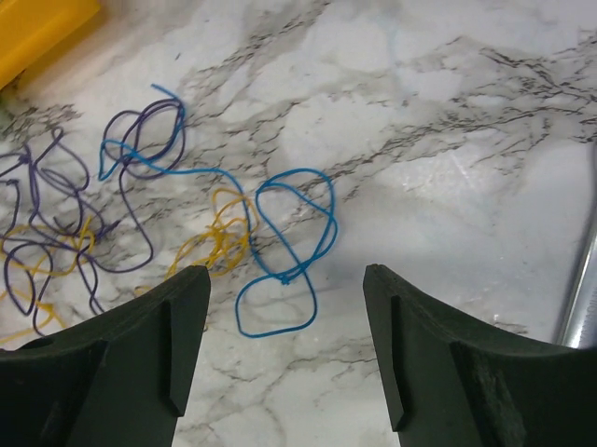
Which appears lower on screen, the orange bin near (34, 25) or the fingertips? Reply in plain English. In the image, the fingertips appear lower than the orange bin near (34, 25).
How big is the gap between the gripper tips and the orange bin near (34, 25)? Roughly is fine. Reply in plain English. About 8 inches from the orange bin near (34, 25).
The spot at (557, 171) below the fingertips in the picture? No.
